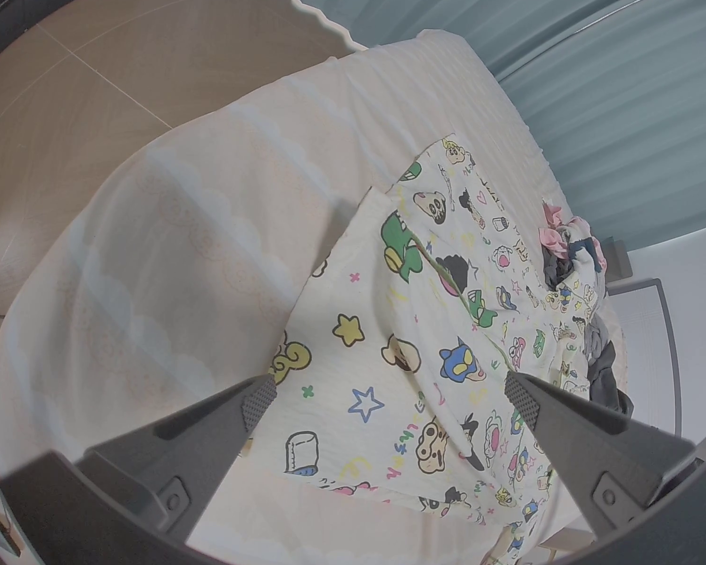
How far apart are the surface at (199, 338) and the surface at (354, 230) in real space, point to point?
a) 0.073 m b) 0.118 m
b) 0.118 m
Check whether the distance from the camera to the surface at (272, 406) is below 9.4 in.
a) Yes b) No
a) Yes
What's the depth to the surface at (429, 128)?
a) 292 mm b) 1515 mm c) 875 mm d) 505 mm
a) 292 mm
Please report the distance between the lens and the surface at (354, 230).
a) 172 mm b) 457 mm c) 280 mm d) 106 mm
a) 172 mm
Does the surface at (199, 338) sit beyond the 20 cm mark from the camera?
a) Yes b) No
b) No
